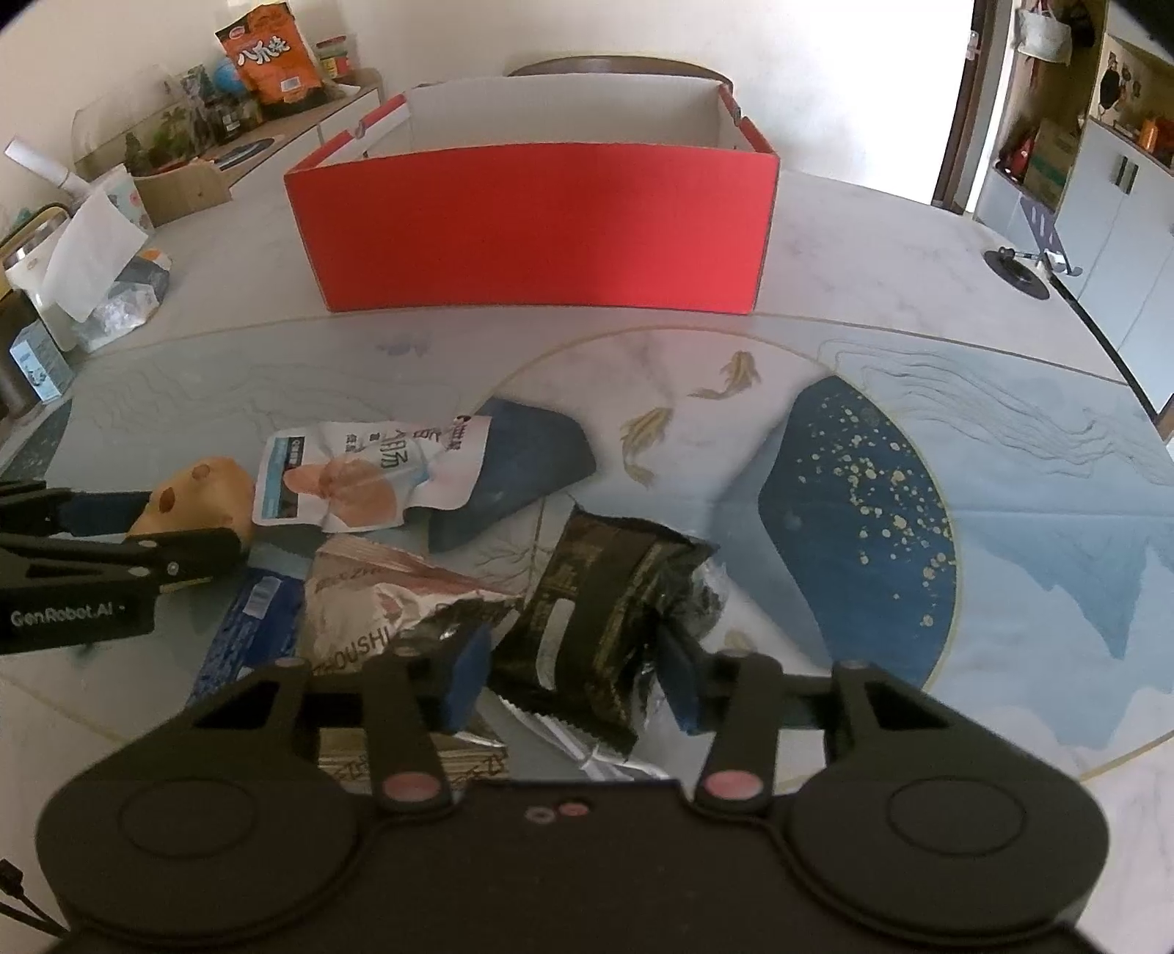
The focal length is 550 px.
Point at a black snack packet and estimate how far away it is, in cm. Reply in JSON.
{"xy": [602, 624], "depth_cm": 13.3}
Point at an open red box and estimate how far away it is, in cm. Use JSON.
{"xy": [536, 228], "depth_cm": 27.5}
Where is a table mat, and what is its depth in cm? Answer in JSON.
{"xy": [954, 588], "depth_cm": 20.1}
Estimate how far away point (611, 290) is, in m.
0.308
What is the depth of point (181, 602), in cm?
20.9
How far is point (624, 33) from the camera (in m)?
0.792
